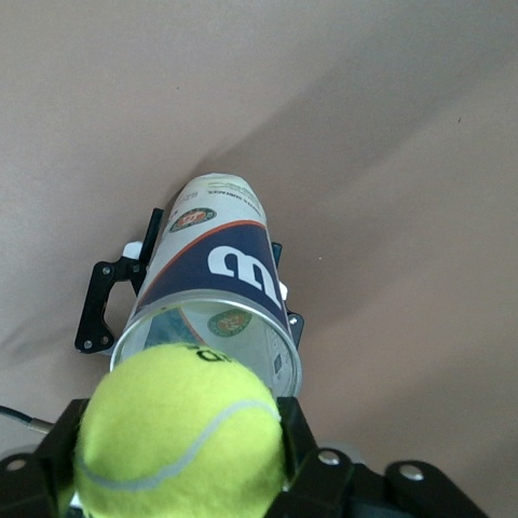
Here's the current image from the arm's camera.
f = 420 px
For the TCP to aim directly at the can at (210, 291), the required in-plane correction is 0.01 m to the right and 0.05 m up.
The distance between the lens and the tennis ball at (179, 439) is 0.11 m.
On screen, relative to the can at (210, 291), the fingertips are lower.
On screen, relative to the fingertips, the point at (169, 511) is lower.
